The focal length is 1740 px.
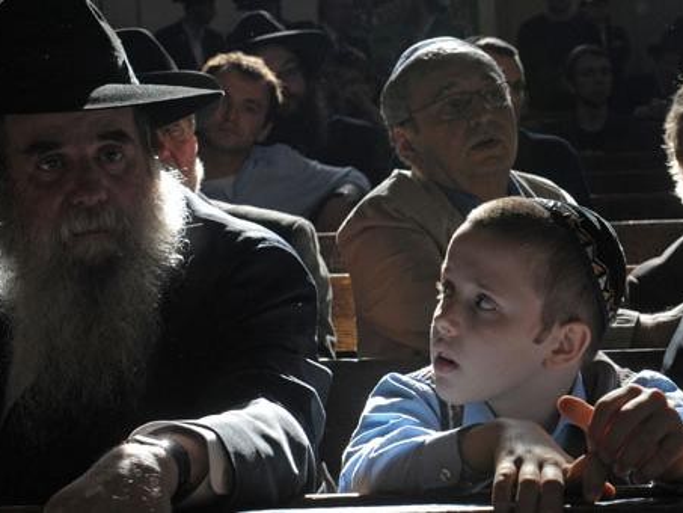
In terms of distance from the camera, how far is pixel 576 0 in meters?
14.3

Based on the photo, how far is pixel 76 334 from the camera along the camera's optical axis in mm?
3354

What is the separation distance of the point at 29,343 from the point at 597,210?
5.86 metres

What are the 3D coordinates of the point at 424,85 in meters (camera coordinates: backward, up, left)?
(-5.09, 0.50, -0.24)

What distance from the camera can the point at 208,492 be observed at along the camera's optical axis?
2483mm

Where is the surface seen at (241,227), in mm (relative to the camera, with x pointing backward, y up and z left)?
(-3334, 56, 190)

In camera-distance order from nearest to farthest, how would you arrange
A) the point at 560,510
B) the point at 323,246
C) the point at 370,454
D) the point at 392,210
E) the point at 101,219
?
the point at 560,510 → the point at 370,454 → the point at 101,219 → the point at 392,210 → the point at 323,246

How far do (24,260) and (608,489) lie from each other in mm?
1562

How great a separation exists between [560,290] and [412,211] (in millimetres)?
2156

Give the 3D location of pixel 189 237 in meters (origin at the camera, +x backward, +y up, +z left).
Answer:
(-3.37, 0.04, 0.29)

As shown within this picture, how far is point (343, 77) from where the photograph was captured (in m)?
10.7

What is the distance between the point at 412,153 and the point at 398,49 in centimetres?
984

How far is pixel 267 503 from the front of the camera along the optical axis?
2.55 metres

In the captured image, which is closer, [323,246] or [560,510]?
[560,510]

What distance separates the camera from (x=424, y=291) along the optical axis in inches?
182

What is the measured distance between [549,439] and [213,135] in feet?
14.9

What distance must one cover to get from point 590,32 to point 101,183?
433 inches

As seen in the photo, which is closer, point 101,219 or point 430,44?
point 101,219

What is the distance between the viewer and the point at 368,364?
151 inches

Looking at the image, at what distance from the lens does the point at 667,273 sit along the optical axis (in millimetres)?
5289

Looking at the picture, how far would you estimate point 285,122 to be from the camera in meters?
8.66

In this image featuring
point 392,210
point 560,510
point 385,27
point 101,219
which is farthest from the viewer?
point 385,27

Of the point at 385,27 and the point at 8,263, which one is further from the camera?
the point at 385,27
